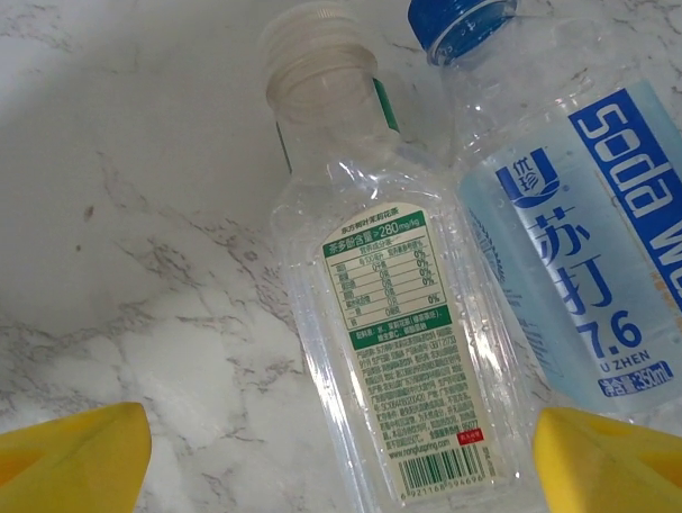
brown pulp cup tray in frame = False.
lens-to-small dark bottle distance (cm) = Small dark bottle not visible.
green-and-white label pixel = (x=418, y=357)
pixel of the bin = Bin not found.
